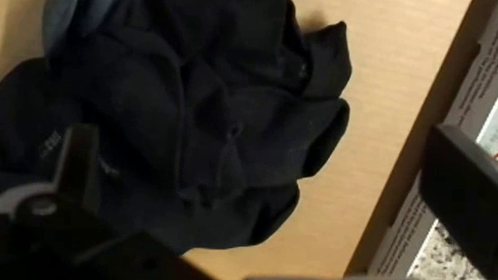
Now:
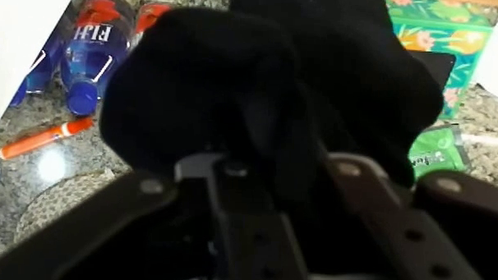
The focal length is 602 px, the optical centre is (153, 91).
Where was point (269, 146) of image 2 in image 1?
moved
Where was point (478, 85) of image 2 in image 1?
out of view
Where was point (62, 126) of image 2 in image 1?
out of view
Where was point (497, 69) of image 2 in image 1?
out of view
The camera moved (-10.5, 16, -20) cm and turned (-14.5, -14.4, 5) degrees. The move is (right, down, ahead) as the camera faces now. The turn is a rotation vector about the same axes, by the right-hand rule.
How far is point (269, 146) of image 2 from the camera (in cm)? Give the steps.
In image 1: it moved, so can't triangulate
Depth by eye ~ 13.4 cm
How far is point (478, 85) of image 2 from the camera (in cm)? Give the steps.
In image 1: out of view, so can't triangulate
Depth by eye ~ 73.6 cm
